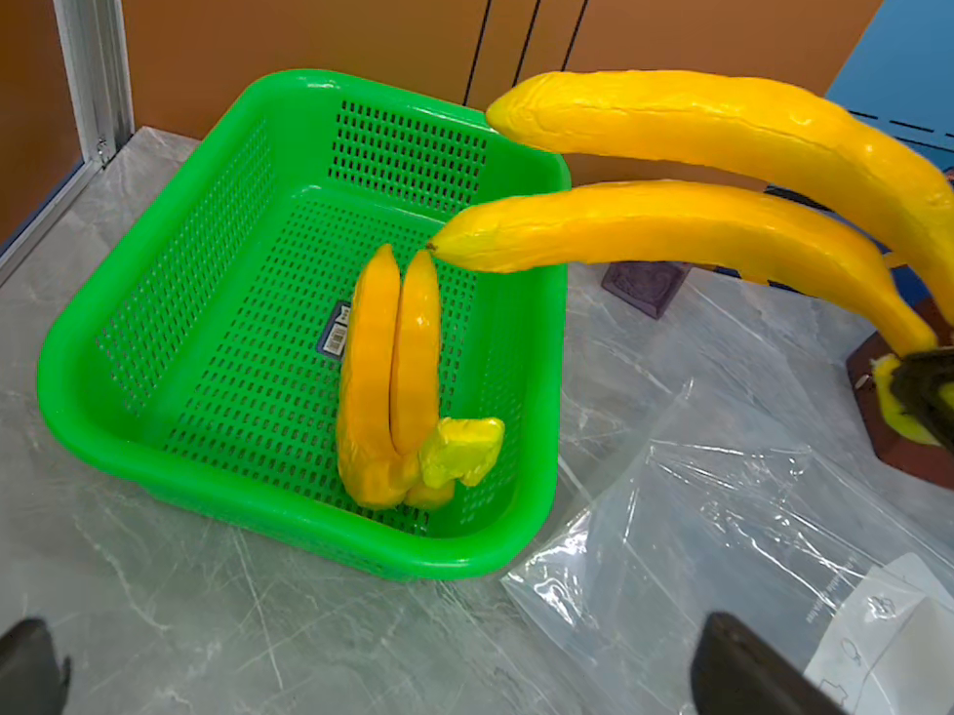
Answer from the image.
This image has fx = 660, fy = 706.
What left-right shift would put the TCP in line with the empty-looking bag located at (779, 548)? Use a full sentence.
With respect to the gripper tips, the lateral displacement of the empty-looking bag located at (779, 548) is 25.6 cm to the right.
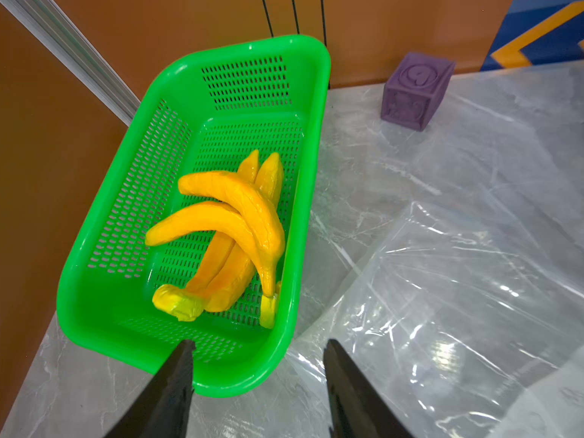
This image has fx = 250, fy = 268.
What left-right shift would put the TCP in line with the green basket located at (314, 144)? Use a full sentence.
With respect to the gripper tips, the lateral displacement of the green basket located at (314, 144) is 5.2 cm to the right.
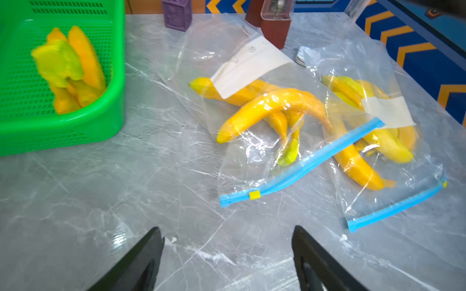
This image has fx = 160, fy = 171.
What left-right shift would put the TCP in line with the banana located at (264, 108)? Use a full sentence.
With respect to the gripper tips, the lateral displacement of the banana located at (264, 108) is 6.0 cm to the right.
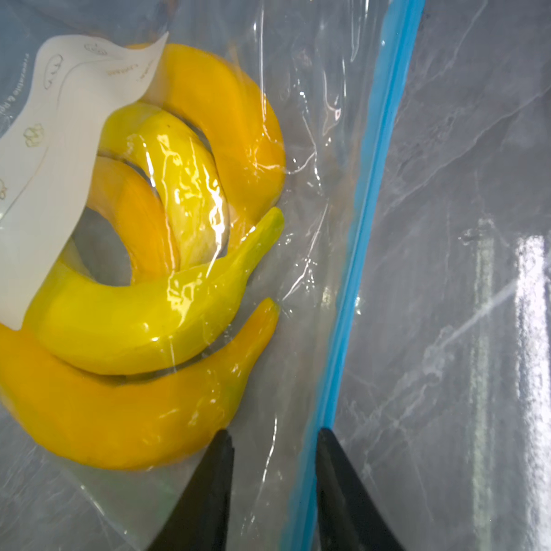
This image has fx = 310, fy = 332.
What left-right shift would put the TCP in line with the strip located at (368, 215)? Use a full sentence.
With respect to the gripper tips, the lateral displacement of the strip located at (368, 215) is 4.3 cm to the right.
